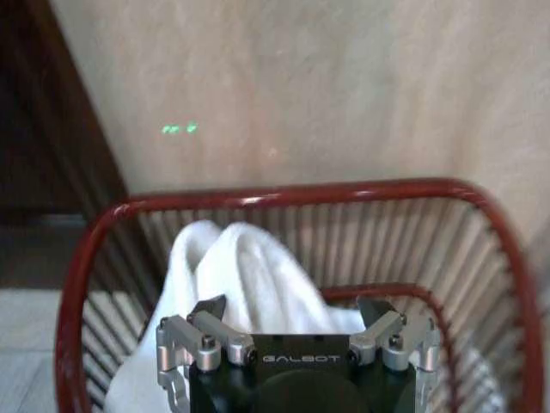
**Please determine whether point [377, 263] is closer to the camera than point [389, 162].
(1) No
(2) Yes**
(1) No

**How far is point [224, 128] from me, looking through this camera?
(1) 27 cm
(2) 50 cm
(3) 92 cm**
(1) 27 cm

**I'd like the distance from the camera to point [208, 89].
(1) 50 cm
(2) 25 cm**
(2) 25 cm

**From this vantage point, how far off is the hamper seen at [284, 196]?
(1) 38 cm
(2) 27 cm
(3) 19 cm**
(2) 27 cm

